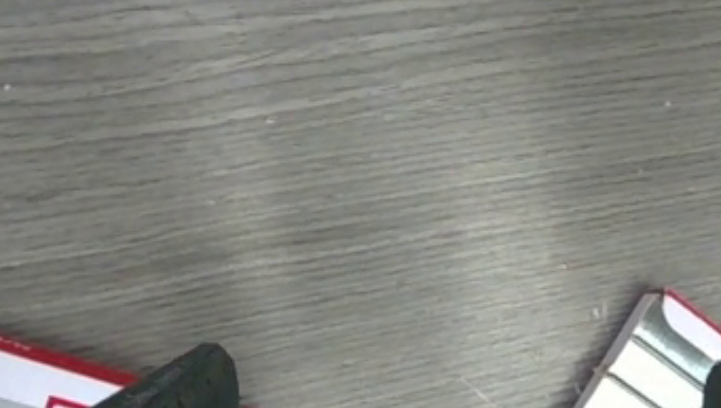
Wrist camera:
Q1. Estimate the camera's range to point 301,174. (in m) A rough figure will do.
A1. About 0.23 meters

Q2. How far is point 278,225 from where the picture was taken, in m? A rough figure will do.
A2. About 0.23 meters

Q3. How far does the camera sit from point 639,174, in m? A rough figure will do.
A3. About 0.25 meters

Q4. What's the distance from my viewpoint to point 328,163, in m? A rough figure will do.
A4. About 0.23 meters

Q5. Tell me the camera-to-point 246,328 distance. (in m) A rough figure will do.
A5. About 0.23 meters

